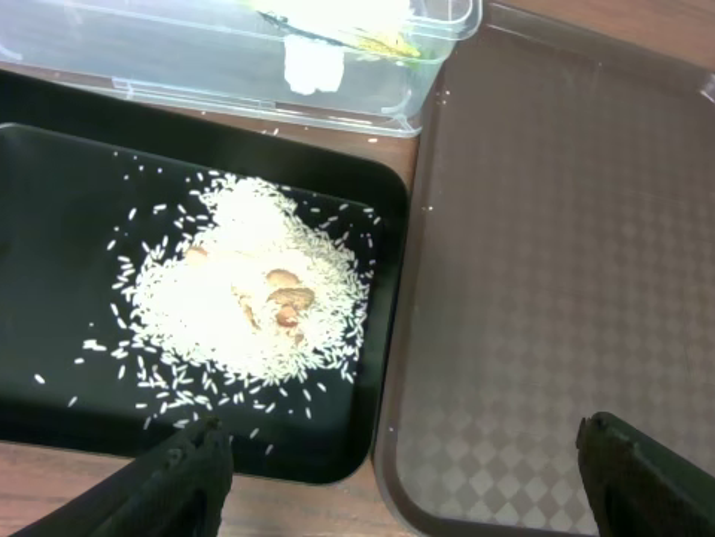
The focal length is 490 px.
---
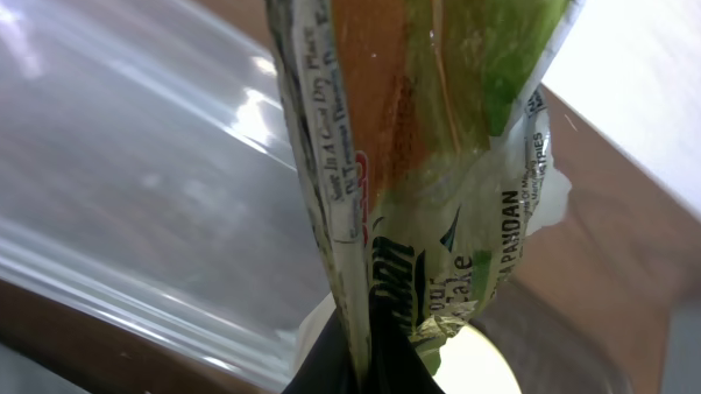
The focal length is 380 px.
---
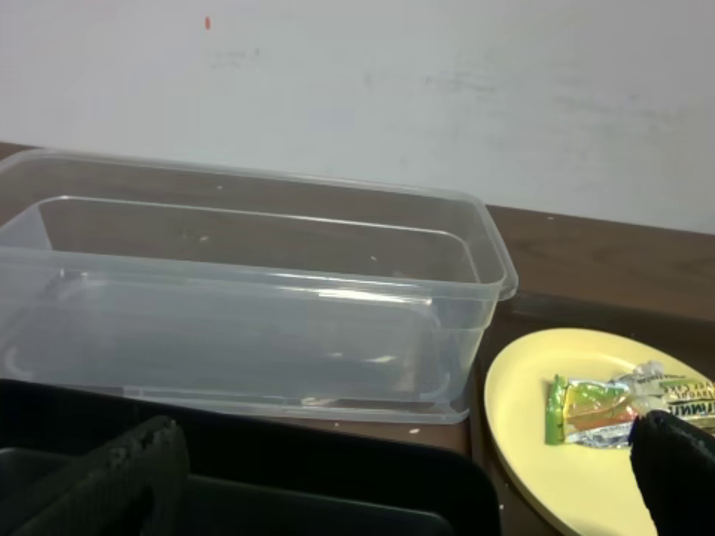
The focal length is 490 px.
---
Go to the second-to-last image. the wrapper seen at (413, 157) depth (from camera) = 3.7 inches
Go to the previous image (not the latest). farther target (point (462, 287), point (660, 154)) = point (660, 154)
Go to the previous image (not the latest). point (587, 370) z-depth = 13.6 inches
